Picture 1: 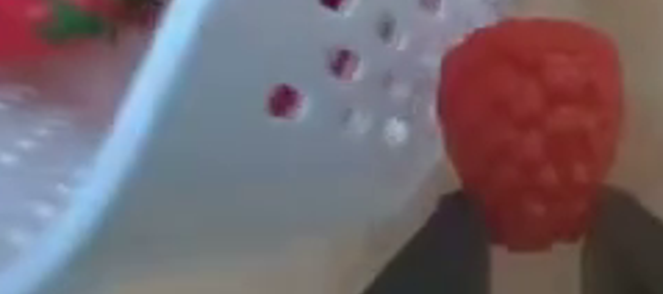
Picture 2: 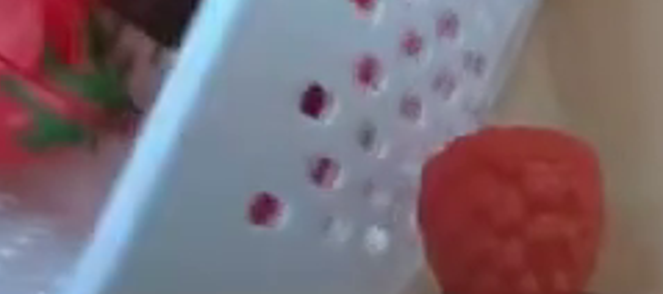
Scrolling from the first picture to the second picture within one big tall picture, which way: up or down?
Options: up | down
up

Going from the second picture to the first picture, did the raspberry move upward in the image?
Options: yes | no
yes

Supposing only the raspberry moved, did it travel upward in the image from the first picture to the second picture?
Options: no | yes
no

